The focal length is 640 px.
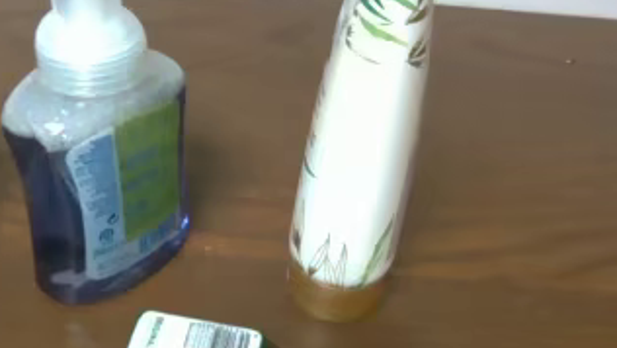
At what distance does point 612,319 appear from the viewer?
0.316 m

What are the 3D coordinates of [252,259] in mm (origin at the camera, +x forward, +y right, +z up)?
(321, -29, -44)

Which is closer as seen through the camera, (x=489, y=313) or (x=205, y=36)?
(x=489, y=313)

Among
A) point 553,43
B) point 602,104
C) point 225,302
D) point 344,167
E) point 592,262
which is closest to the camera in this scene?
point 344,167

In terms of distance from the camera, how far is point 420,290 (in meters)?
0.318

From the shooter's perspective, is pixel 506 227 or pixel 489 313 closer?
pixel 489 313

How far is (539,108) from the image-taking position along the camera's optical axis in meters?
0.472

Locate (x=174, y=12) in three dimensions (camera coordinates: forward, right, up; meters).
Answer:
(0.543, -0.114, 0.136)

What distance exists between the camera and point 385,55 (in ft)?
0.721

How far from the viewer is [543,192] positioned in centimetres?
39.3

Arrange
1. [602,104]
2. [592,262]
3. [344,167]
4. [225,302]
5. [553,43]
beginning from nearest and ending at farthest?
[344,167] < [225,302] < [592,262] < [602,104] < [553,43]

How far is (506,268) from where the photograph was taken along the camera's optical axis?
0.336 m

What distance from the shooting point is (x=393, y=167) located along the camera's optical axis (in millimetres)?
249

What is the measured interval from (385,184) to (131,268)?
126mm

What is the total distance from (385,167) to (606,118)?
0.288 meters

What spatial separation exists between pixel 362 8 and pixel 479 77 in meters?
0.307

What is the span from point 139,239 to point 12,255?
74mm

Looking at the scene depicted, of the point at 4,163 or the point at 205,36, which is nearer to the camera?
the point at 4,163

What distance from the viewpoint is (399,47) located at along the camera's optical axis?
0.218 m

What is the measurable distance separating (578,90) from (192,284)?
34.2 cm

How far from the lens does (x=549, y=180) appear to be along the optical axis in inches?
15.85

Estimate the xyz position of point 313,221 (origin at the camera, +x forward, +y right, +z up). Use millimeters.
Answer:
(265, 2, -20)

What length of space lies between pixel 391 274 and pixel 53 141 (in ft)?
0.581
